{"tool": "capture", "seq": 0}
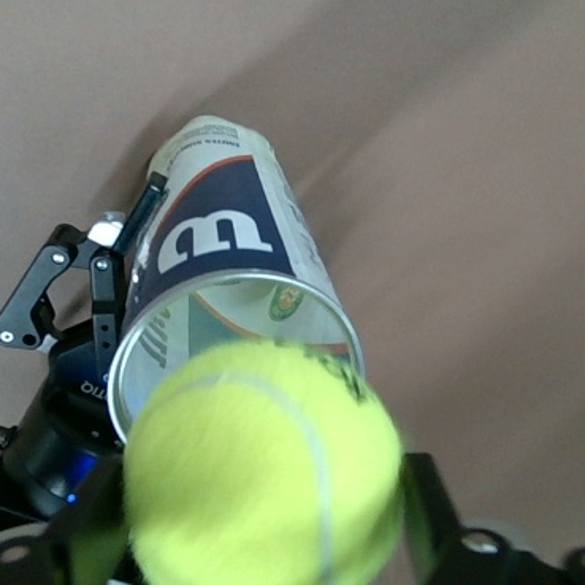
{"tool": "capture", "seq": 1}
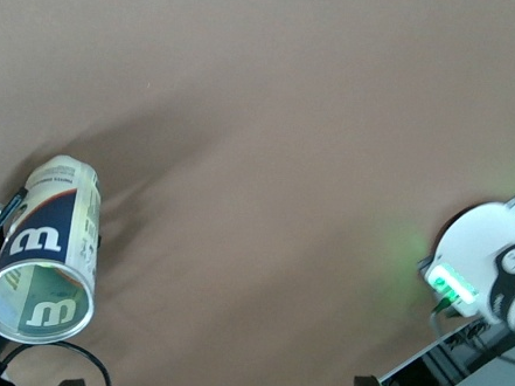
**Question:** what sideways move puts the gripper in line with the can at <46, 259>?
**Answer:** left by 13.5 centimetres

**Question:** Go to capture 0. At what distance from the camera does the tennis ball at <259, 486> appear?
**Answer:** 13.0 centimetres

